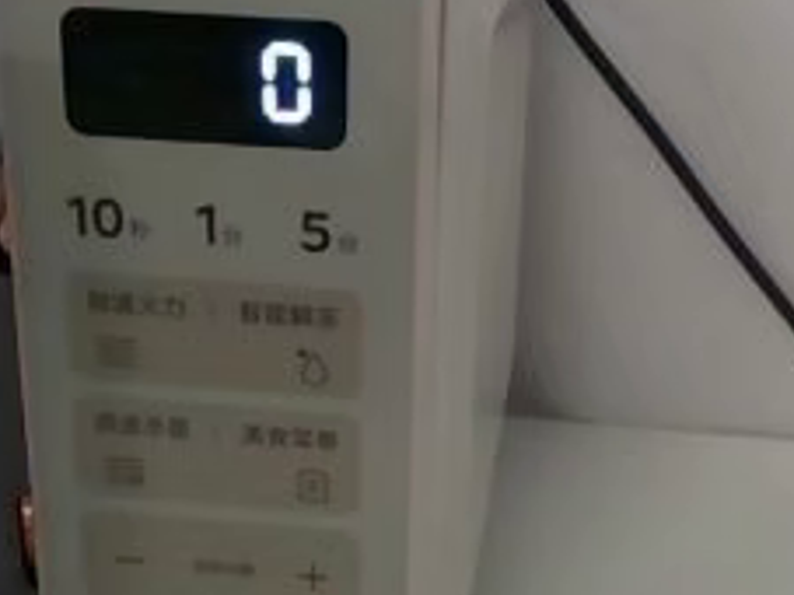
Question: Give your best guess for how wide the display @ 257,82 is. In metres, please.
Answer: I'd put it at 0.023 m.

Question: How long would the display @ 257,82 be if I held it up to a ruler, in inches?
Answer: 2.1 in, roughly.

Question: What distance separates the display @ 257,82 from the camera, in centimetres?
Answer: Looks like 25.4 cm.

